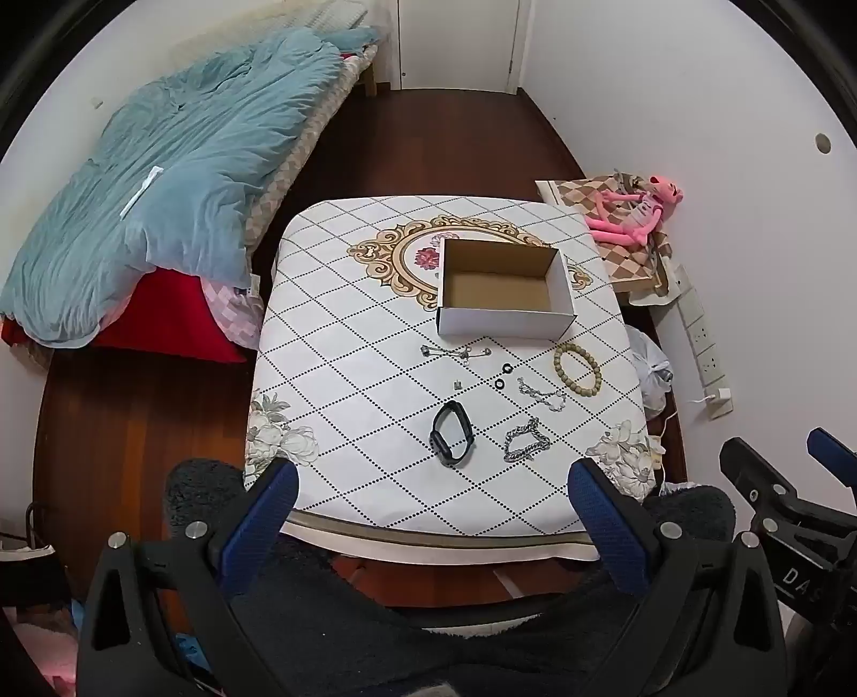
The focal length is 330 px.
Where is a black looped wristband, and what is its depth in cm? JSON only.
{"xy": [438, 444], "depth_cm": 38.8}
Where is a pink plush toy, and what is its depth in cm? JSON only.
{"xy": [644, 219], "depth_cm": 74.2}
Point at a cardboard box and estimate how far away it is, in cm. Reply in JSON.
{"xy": [495, 289], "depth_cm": 48.9}
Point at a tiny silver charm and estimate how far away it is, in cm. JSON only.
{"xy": [542, 398], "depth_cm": 42.1}
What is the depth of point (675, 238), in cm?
72.8
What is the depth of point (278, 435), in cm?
39.5
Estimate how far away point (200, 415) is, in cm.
85.1
